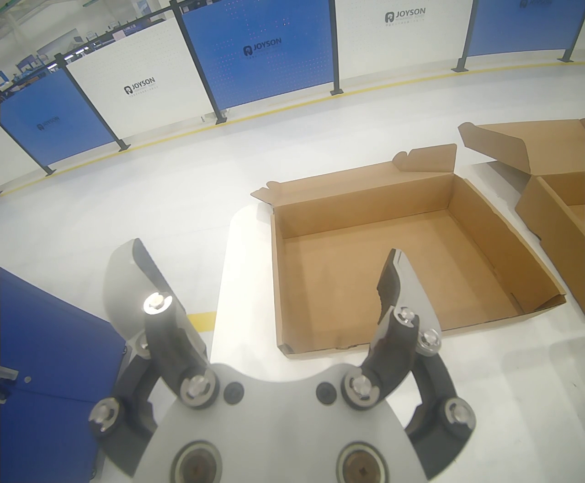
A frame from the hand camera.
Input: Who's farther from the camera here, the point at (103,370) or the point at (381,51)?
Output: The point at (381,51)
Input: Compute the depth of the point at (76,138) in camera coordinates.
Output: 3.02 m
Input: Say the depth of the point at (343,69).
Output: 2.52 m
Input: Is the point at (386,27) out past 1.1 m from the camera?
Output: Yes
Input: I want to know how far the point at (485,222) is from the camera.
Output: 0.30 m
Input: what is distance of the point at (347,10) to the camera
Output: 2.06 m
